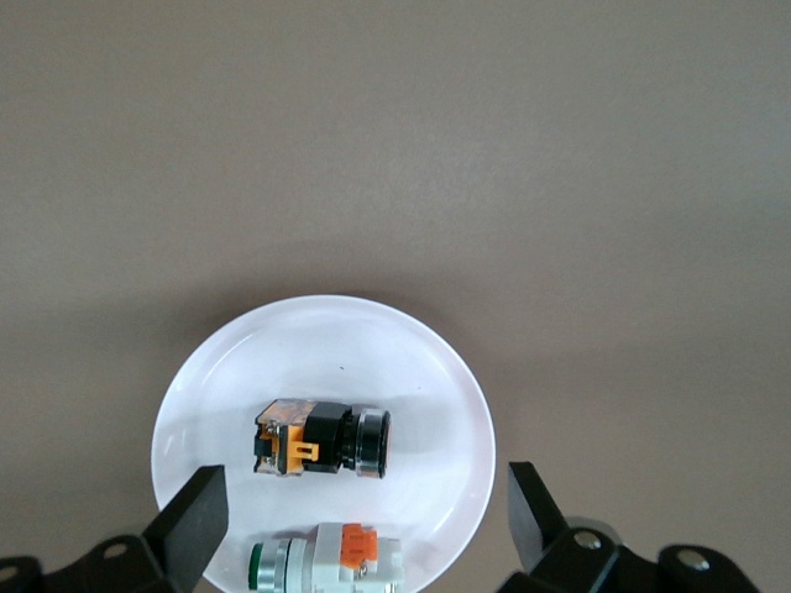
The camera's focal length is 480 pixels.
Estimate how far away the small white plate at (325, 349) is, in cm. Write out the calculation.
Real size ~ 18.5 cm
Opposite edges: (152, 444), (493, 444)
Size in the image = 493 - 152 = 341 px
Depth = focal length * real size / size in the image = 480 * 18.5 / 341 = 26.0 cm
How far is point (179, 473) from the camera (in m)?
0.262
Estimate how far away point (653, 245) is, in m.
0.278
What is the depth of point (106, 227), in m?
0.254
